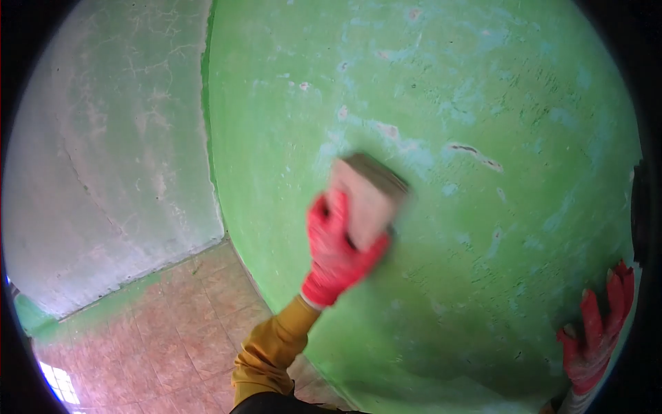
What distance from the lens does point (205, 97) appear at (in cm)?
85.5

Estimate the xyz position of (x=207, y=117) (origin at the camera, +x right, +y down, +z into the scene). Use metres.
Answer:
(-0.657, -0.534, 0.962)

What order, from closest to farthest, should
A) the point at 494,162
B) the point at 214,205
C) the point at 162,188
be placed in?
the point at 494,162 < the point at 162,188 < the point at 214,205

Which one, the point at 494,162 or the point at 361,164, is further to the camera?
the point at 361,164

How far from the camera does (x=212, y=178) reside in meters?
1.298

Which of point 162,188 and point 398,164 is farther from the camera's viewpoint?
point 162,188

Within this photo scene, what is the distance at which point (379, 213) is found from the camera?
0.238 meters

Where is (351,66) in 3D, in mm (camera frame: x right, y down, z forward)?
(33, -193, 228)

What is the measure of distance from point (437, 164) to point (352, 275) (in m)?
0.176

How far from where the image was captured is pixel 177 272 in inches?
59.97

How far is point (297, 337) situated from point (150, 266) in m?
1.827

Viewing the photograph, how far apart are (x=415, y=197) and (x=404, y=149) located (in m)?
0.058

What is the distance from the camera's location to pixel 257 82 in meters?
0.429

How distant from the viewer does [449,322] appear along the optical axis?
24.2 cm

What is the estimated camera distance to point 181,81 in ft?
2.269

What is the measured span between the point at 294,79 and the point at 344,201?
245 mm

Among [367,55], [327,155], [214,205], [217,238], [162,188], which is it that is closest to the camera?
[367,55]

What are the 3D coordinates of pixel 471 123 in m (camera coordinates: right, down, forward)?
(0.136, -0.084, 0.150)

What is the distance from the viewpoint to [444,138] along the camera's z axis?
17.8 cm

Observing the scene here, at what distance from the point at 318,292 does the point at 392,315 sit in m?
0.163

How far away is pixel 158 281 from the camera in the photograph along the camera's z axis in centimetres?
142.0

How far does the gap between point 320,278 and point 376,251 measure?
8.9 centimetres
